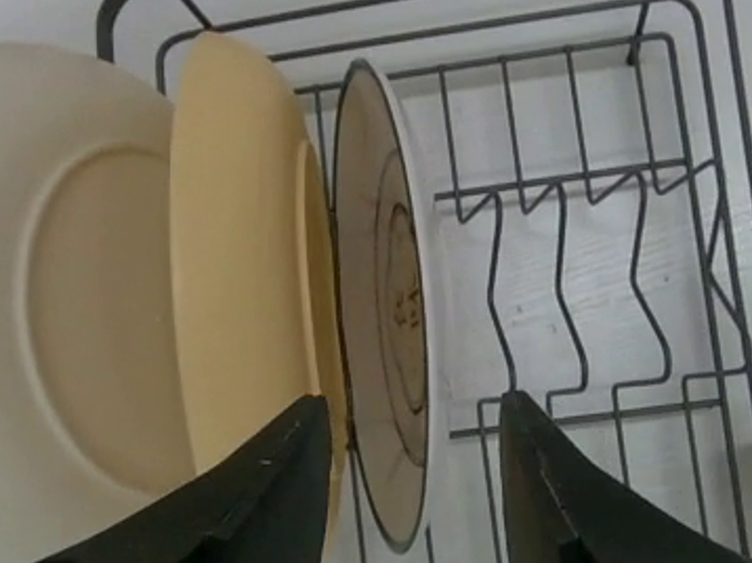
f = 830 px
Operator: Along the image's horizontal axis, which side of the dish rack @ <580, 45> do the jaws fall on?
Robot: Left
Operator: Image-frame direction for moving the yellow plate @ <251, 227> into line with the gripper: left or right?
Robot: Right
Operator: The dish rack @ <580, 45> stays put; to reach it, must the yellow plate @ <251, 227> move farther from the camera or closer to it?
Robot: Farther
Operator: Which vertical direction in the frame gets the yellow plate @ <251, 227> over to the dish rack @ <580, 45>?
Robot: Up
